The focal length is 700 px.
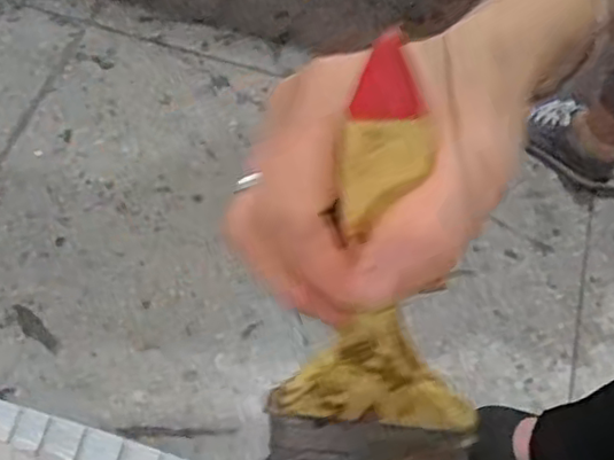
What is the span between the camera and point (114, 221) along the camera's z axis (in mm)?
1168

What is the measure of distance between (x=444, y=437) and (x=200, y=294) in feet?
2.93

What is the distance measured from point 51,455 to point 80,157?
40.47 inches

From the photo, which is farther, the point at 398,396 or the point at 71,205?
the point at 71,205

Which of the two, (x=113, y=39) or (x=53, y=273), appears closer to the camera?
(x=53, y=273)

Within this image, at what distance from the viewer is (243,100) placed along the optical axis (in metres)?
1.33

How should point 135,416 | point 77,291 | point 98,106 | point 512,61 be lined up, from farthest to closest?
1. point 98,106
2. point 77,291
3. point 135,416
4. point 512,61

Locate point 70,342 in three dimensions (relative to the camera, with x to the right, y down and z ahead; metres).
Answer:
(-0.364, 0.173, 1.046)

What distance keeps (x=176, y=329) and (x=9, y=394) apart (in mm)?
265

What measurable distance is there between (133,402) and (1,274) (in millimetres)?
316

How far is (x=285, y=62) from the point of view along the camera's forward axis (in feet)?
4.59

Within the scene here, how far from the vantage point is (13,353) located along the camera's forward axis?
3.373 feet

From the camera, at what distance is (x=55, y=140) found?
1.25m

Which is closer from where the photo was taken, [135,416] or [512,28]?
[512,28]

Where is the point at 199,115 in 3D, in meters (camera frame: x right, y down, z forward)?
(-0.206, -0.218, 1.316)

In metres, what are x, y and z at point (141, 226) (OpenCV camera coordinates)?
(-0.282, -0.006, 1.172)

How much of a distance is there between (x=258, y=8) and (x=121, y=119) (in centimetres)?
37.6

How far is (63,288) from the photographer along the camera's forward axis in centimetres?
109.2

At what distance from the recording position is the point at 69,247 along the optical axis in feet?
3.69

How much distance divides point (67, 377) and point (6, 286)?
19.8 cm

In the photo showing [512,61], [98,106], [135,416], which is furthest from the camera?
[98,106]

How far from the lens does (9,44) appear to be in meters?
1.36

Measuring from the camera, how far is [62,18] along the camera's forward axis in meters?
1.42
